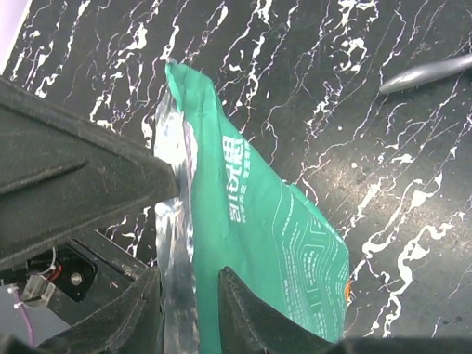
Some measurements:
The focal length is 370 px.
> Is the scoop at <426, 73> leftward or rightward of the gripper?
right
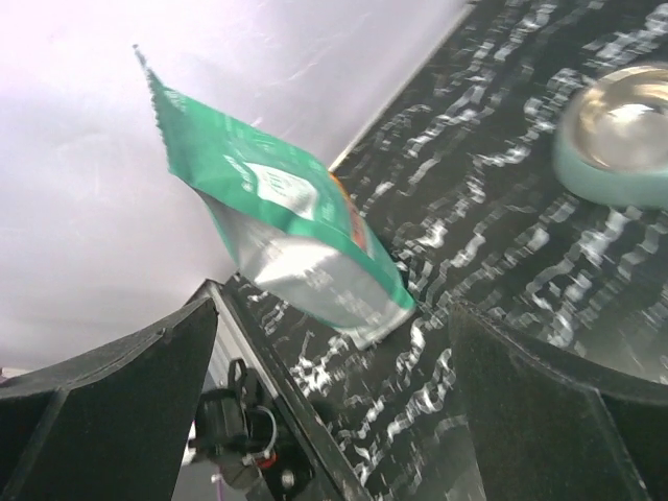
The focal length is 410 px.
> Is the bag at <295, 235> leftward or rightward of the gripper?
left
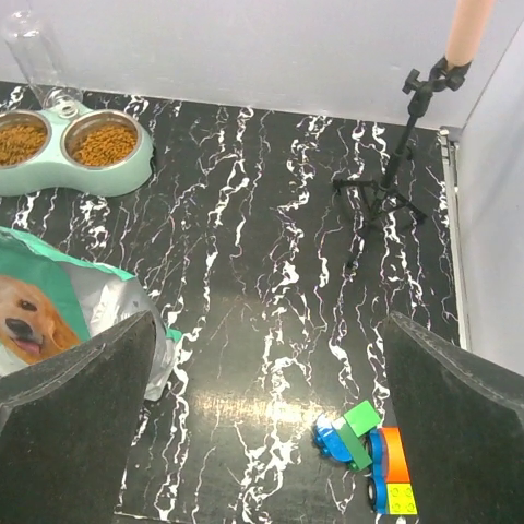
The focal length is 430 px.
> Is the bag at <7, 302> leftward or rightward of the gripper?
left
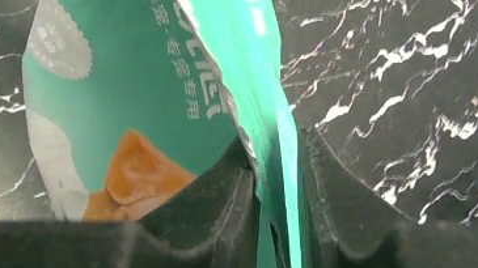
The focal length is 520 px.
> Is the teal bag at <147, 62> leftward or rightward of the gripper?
left
